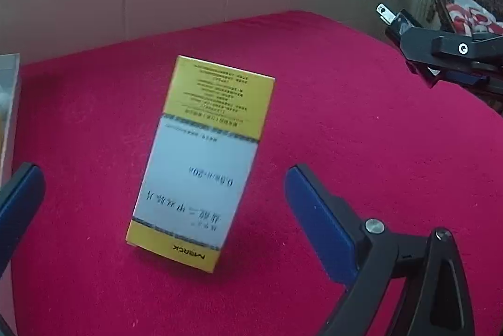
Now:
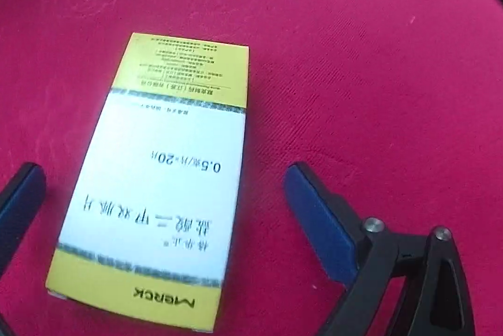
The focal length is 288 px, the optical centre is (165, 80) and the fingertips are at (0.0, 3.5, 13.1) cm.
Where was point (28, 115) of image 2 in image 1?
[127, 139]
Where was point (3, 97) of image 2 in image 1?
[110, 126]
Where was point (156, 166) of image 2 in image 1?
[191, 176]
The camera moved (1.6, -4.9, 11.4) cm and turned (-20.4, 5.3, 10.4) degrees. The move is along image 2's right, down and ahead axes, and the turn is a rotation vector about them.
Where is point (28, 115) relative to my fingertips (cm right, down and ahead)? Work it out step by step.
In image 1: (127, 139)
Lens distortion: too large to triangulate
Estimated depth ≈ 13.8 cm
Right of the camera ≈ -7.1 cm
Down from the camera ≈ 1.8 cm
Offset = (right, down, depth) - fingertips = (-7.1, 1.8, 13.8) - (0.0, 3.5, 13.1) = (-7.1, -1.7, 0.7) cm
Between the fingers? no
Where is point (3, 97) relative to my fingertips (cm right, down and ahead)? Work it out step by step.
In image 1: (110, 126)
Lens distortion: too large to triangulate
Estimated depth ≈ 14.5 cm
Right of the camera ≈ -9.2 cm
Down from the camera ≈ 1.0 cm
Offset = (right, down, depth) - fingertips = (-9.2, 1.0, 14.5) - (0.0, 3.5, 13.1) = (-9.2, -2.5, 1.4) cm
Between the fingers? no
